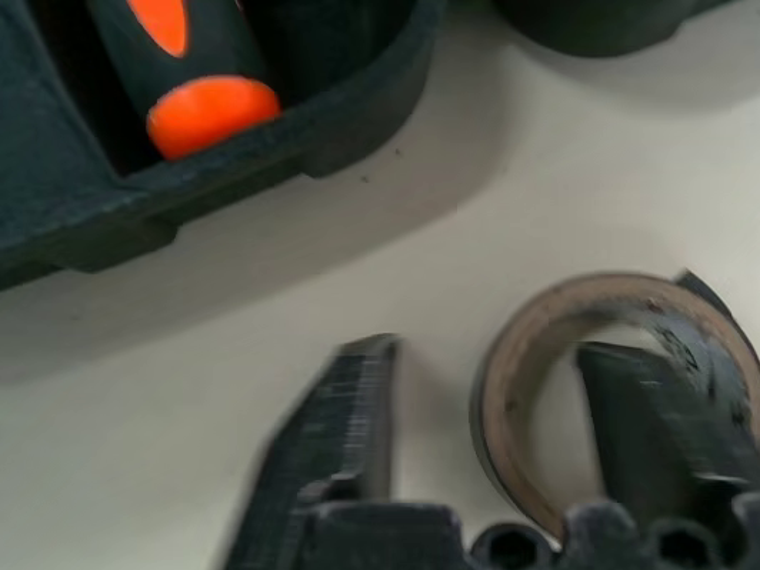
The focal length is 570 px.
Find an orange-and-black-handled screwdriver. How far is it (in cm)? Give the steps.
Location: (186, 56)
Endpoints: (125, 84), (249, 29)
Size in pixels = √((249 − 125)² + (84 − 29)²) = 136 px
Actual size ≈ 2.2 cm
Distance from the camera = focal length × actual size ÷ size in pixels = 570 × 2.2 ÷ 136 = 9.2 cm
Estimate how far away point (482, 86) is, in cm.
11.5
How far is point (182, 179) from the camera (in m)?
0.080
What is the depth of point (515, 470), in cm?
9.2
